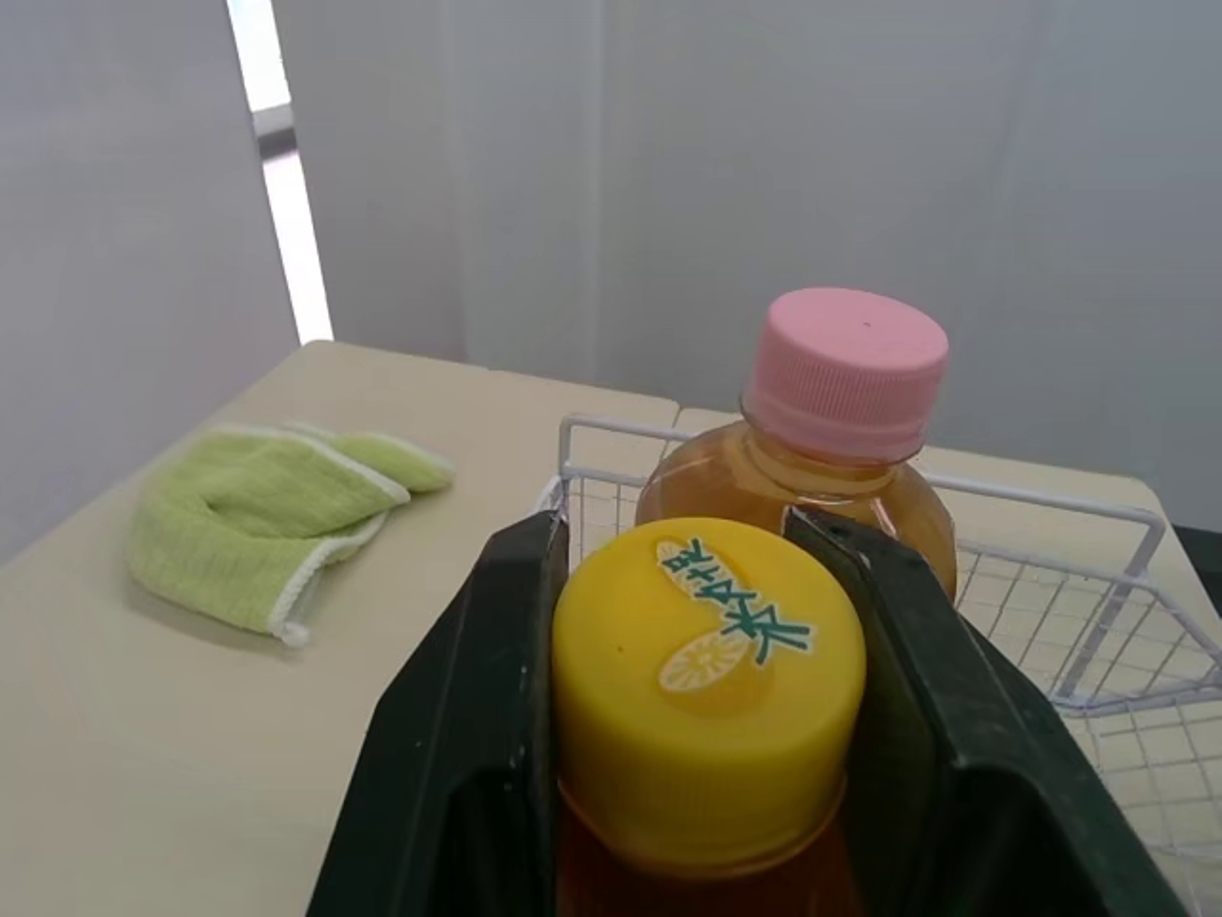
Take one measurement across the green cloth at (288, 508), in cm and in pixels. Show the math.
True span: about 13.4 cm
Edge pixels: (244, 629), (315, 435)
Apparent span = sqrt((315 - 244)^2 + (629 - 435)^2) = 207 px
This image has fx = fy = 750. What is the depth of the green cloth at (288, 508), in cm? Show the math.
Distance = focal length * true span / apparent span = 750 * 13.4 / 207 = 48.6 cm
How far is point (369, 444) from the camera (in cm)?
52.1
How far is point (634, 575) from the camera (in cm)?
7.6
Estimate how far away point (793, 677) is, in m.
0.066
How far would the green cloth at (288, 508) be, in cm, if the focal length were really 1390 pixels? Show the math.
Distance = focal length * true span / apparent span = 1390 * 13.4 / 207 = 90.0 cm
